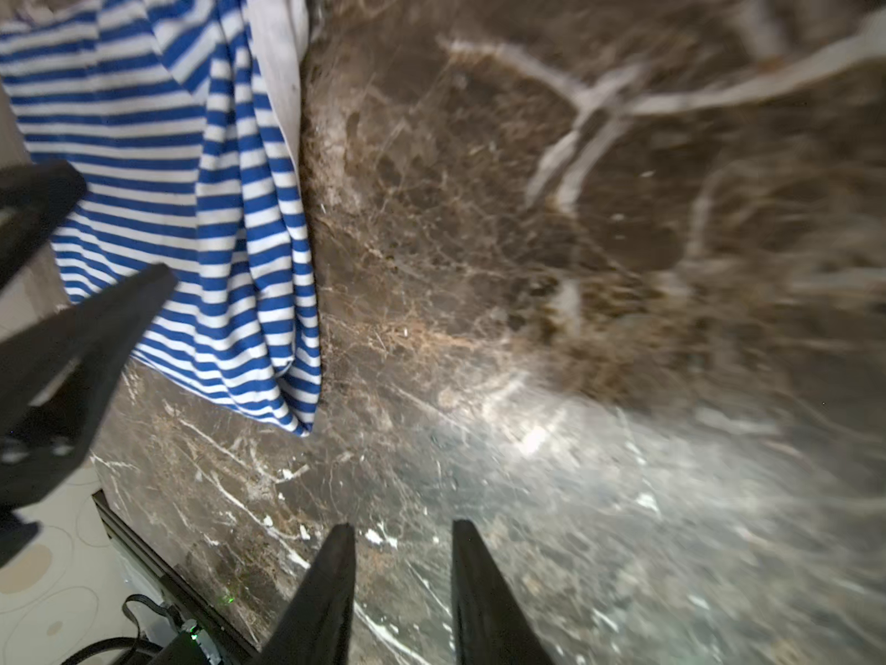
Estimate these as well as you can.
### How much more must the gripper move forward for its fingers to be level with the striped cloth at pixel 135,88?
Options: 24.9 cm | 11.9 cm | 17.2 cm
11.9 cm

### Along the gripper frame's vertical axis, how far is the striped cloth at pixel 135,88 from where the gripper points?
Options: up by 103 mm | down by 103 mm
up by 103 mm

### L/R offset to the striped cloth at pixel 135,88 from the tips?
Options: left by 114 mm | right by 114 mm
left by 114 mm

